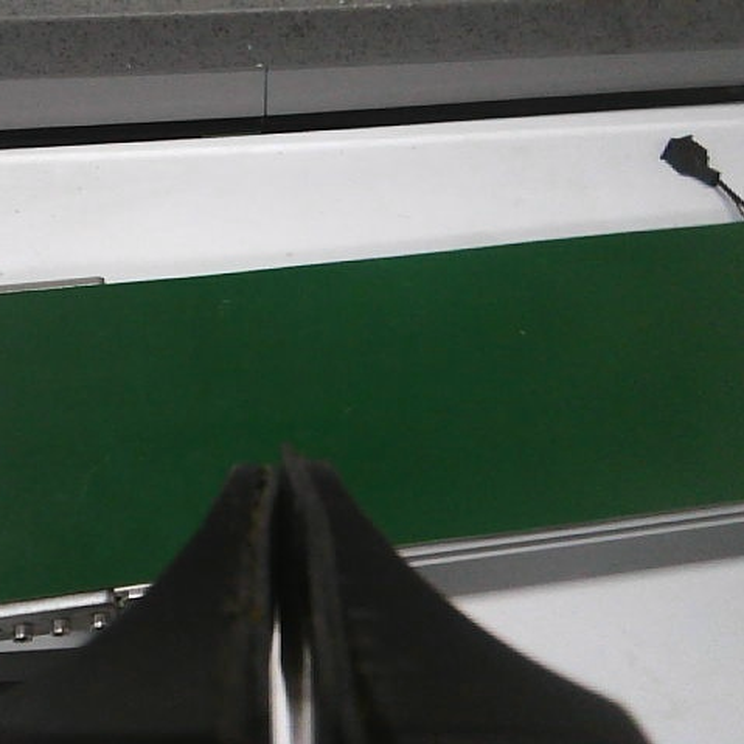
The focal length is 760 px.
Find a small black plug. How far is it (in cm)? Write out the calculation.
Position in the image: (685, 156)
Edges: (670, 142), (718, 181)
Apparent size = sqrt((718 - 670)^2 + (181 - 142)^2) = 62 px
True size: about 4.2 cm
Depth = focal length * true size / apparent size = 760 * 4.2 / 62 = 51.5 cm
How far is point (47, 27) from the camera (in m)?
0.46
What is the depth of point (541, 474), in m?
0.32
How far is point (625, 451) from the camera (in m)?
0.33
